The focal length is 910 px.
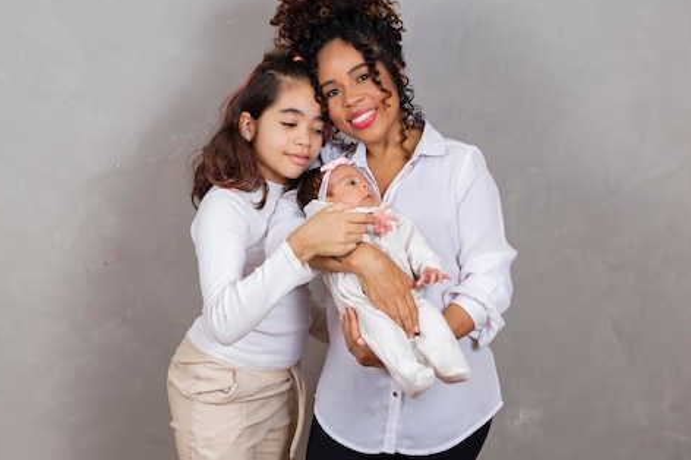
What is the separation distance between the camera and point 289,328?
2.24 m

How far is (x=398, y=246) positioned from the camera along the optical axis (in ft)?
6.58

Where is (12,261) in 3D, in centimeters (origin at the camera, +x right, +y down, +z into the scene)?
(-102, 10, 277)

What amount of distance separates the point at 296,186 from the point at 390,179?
0.25 meters

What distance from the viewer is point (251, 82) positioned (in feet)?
7.31

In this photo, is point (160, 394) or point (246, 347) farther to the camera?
point (160, 394)

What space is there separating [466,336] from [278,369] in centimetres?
47

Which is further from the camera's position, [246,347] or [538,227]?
[538,227]

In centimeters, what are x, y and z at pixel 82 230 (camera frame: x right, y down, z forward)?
(-81, 0, 278)

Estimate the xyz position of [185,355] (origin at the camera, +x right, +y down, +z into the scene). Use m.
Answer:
(-0.40, 0.31, 2.27)

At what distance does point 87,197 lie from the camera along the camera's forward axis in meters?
2.77

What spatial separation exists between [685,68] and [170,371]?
178 cm

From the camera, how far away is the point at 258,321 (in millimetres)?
1915

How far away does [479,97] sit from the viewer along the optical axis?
111 inches

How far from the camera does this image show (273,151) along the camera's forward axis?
2173mm

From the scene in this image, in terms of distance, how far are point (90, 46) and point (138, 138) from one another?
31 centimetres

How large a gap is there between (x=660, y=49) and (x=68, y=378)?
2108mm

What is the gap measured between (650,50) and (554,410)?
1.20 metres

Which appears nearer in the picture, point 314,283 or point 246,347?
point 246,347

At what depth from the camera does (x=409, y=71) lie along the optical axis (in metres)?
2.80

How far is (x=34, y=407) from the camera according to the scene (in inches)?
113
